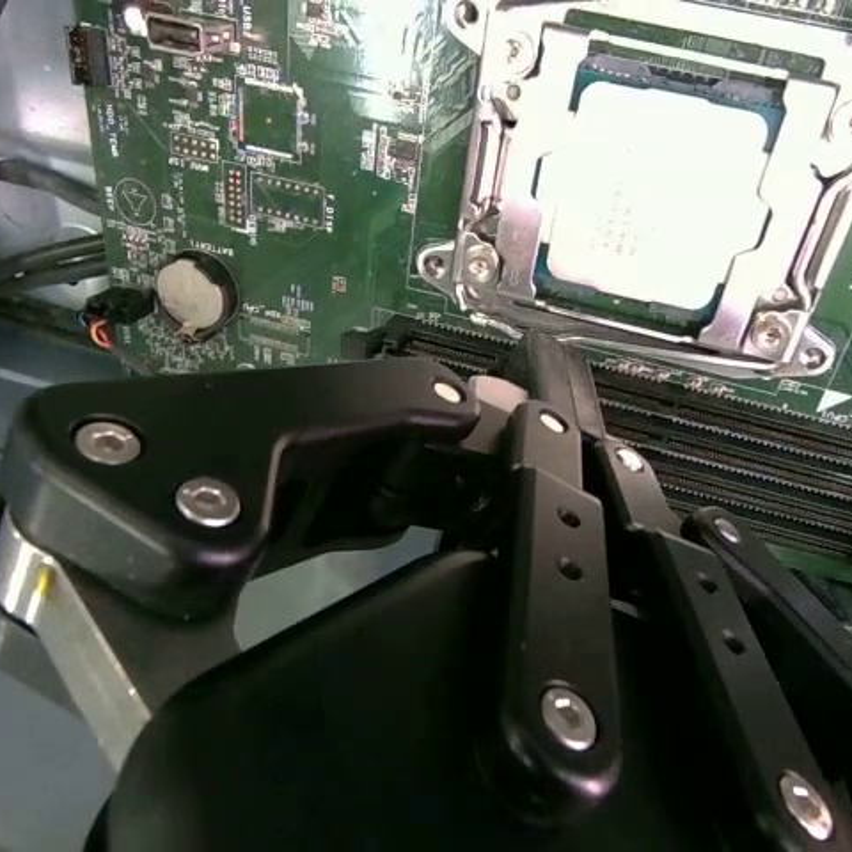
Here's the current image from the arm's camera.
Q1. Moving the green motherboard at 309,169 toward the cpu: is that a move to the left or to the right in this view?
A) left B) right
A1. B

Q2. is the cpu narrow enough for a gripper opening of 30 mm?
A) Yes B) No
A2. B

